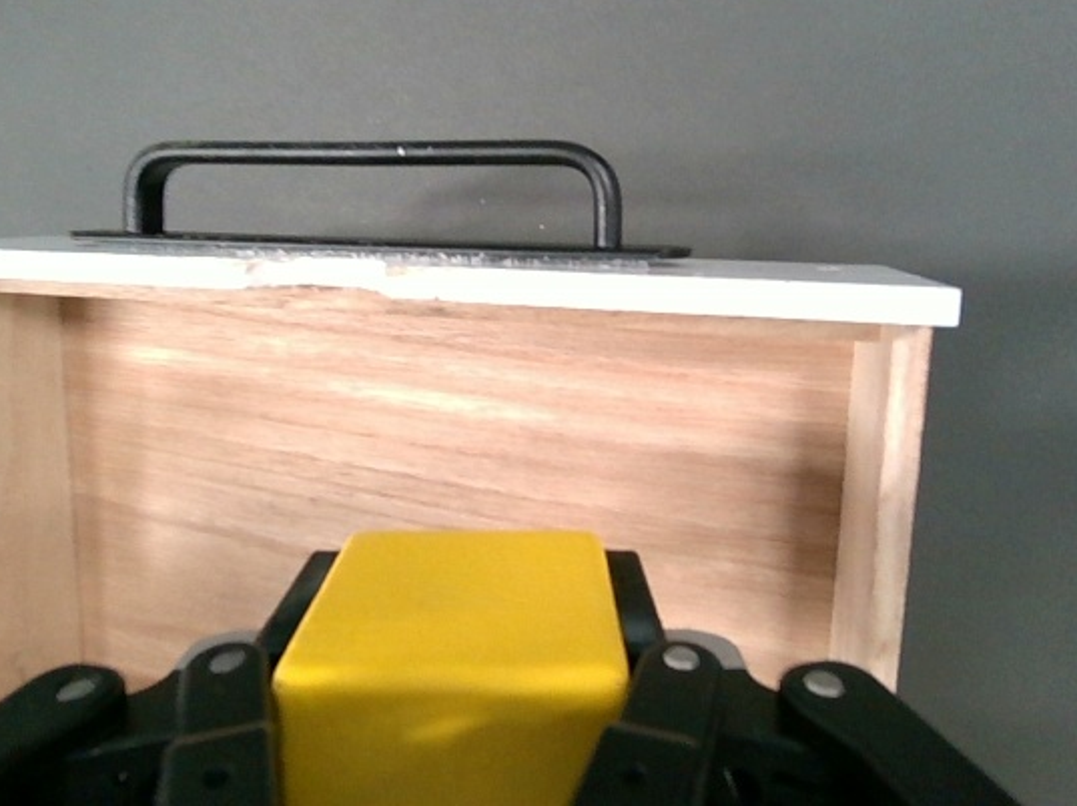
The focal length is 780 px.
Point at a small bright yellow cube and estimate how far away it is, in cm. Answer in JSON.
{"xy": [452, 670], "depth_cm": 10.4}
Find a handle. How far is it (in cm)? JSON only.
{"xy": [157, 163], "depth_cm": 25.4}
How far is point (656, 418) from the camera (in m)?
0.260
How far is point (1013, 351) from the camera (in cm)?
32.8
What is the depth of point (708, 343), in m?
0.252
